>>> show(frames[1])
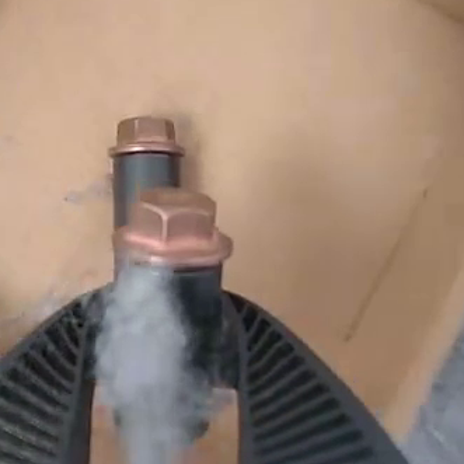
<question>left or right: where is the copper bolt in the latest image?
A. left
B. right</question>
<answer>A. left</answer>
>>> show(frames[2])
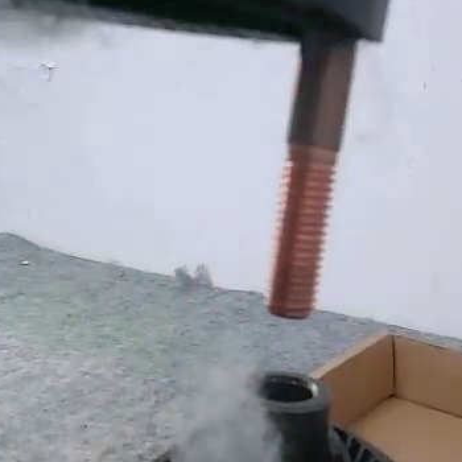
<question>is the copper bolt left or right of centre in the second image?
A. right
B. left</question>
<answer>A. right</answer>
